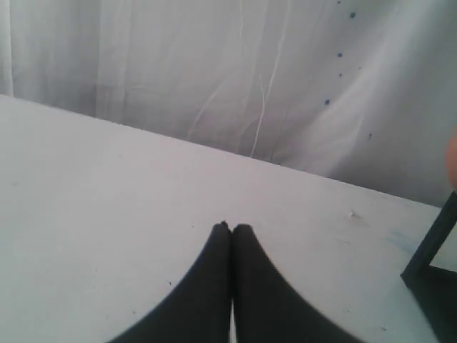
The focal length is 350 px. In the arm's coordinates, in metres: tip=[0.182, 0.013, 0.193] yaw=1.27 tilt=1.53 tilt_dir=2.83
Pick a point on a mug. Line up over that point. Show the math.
Mug: at (451, 161)
Going straight down, the gripper lands: below the picture
Offset right in the picture ~ 0.230 m
Offset up in the picture ~ 0.222 m
Picture right, in the arm's axes = (cos(yaw), sin(yaw)) = (cos(1.27), sin(1.27)) = (0.296, 0.955)
Picture up, in the arm's axes = (-sin(yaw), cos(yaw)) = (-0.955, 0.296)
Move = offset right * picture right + offset up * picture up = 0.230 * (0.296, 0.955) + 0.222 * (-0.955, 0.296) = (-0.144, 0.285) m
New position = tip + move = (0.182, 0.013) + (-0.144, 0.285) = (0.038, 0.298) m
Distance to move = sqrt((-0.144)**2 + 0.285**2) = 0.319 m
Lined up to begin with (within 0.02 m)? 0.319 >= 0.02, so no
